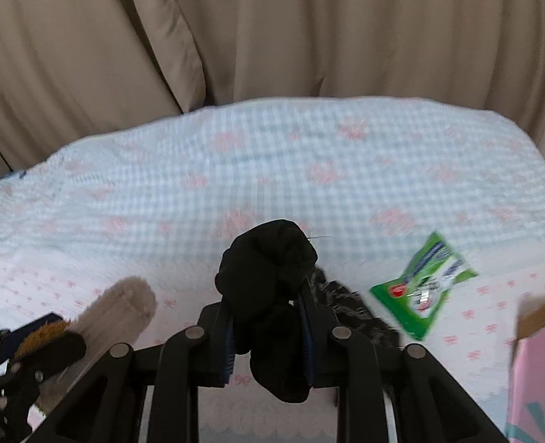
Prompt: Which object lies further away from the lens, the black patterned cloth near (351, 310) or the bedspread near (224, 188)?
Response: The bedspread.

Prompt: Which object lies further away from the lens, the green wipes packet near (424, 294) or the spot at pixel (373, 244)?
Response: The spot at pixel (373, 244).

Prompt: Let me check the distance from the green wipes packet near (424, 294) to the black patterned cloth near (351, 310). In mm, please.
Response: 76 millimeters.

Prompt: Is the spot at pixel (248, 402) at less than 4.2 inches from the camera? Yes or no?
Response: No.

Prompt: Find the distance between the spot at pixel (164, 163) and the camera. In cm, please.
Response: 40.8 centimeters.

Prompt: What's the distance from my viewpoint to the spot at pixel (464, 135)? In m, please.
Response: 0.343 meters.

